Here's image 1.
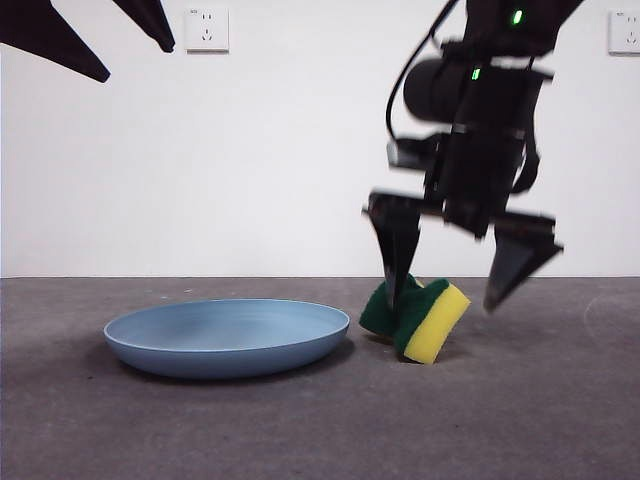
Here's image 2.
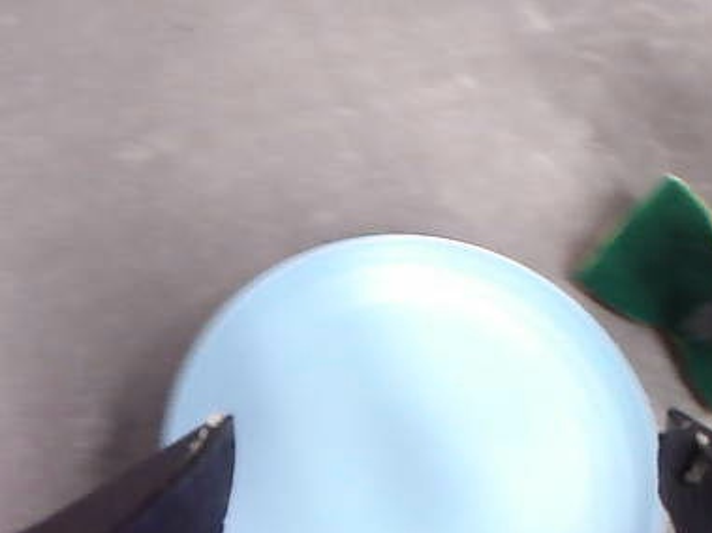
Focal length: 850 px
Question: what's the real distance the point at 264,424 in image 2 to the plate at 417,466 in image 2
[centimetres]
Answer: 6.8 centimetres

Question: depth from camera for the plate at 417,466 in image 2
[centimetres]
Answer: 36.6 centimetres

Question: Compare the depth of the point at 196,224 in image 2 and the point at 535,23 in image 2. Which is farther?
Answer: the point at 535,23 in image 2

